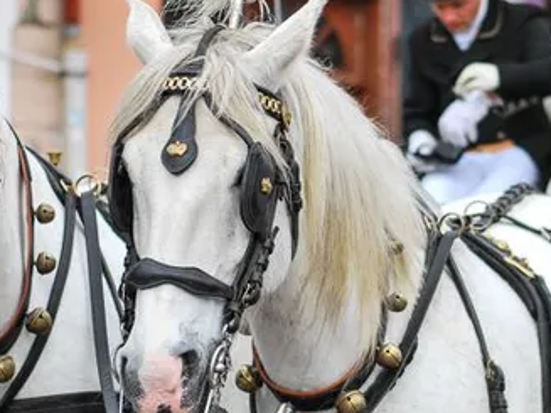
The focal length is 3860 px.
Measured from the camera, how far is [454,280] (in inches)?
347

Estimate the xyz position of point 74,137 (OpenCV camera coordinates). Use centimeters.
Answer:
(-145, -50, 2798)

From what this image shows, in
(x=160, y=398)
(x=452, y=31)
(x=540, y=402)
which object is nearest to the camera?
(x=160, y=398)

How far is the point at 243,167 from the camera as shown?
293 inches

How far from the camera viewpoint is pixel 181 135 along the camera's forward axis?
24.3 ft

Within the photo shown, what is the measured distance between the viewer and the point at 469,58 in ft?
43.0

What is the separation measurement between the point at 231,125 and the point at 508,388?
5.25ft

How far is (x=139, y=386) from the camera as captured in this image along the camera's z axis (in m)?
7.07

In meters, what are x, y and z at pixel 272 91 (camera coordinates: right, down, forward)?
(-0.01, -0.23, 7.75)

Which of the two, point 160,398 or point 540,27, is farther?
point 540,27

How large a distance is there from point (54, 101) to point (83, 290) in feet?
61.6

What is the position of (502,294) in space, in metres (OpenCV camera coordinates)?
(0.54, 0.21, 9.24)

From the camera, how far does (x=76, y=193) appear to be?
978 centimetres

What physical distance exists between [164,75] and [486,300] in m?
1.59

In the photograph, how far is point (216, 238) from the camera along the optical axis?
7344 millimetres

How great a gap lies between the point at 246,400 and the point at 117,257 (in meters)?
1.24

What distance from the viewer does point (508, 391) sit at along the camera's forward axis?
8.82 metres

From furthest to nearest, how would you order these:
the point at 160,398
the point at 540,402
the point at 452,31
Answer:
the point at 452,31
the point at 540,402
the point at 160,398

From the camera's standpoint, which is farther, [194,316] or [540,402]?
[540,402]

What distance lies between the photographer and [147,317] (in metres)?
7.18

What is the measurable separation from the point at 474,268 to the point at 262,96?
1576 millimetres

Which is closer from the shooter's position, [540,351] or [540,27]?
[540,351]

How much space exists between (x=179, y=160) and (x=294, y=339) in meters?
0.98
